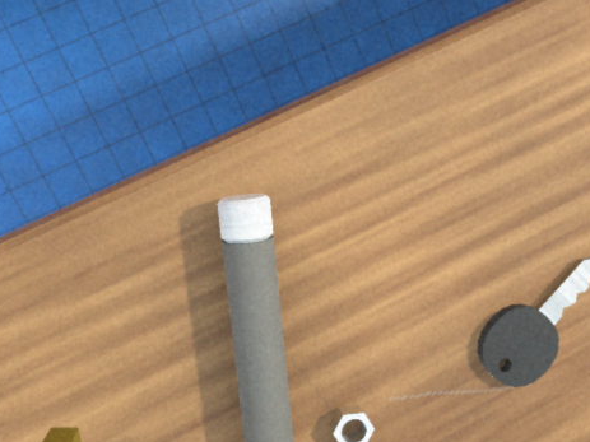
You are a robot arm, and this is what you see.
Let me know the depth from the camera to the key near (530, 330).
17.9 cm.
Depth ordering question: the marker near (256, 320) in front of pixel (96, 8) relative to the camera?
Yes.
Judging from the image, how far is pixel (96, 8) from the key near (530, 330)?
93.1 cm.
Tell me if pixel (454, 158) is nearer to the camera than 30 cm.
Yes.
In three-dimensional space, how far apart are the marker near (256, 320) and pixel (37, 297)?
5.2 cm.
